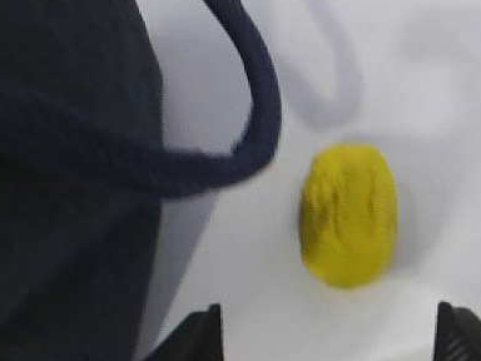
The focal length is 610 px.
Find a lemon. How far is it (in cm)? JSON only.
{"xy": [347, 212], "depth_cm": 25.8}
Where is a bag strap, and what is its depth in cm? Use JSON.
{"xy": [21, 124], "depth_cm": 13.6}
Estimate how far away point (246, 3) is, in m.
0.38
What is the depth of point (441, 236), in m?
0.30
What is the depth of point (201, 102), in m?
0.34
